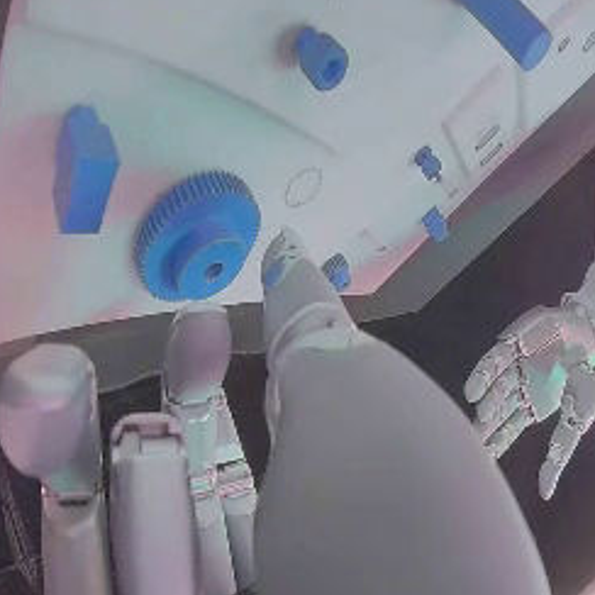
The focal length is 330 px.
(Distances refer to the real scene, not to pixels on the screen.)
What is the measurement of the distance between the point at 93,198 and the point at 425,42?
0.139m

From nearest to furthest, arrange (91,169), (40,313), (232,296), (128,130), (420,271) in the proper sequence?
(91,169) < (128,130) < (40,313) < (232,296) < (420,271)

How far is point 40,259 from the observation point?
0.107 metres

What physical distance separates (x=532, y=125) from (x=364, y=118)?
251 mm

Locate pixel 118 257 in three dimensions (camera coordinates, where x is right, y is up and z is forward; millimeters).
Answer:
(-79, 17, 136)

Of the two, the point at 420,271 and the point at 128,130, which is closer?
the point at 128,130

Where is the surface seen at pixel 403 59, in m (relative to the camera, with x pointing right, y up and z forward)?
(0.045, 0.086, 0.132)

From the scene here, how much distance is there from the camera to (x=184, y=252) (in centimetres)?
13.1

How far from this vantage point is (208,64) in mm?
92

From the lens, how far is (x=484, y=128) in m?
0.224

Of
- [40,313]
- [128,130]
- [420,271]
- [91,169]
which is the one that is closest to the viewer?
[91,169]

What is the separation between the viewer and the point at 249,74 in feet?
0.337

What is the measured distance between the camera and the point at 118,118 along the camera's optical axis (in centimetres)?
9.4

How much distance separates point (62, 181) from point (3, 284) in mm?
57

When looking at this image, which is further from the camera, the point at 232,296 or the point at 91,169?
the point at 232,296

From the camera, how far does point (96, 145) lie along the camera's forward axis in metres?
0.076

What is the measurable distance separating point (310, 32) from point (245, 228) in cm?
7.5

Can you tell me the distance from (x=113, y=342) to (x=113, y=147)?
5.19 inches

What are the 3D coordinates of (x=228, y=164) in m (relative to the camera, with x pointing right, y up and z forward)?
(-0.029, 0.046, 0.139)

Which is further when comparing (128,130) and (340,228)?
(340,228)

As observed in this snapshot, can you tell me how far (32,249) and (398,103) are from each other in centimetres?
17.0

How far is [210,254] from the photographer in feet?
0.445

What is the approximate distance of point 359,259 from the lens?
12.21 inches
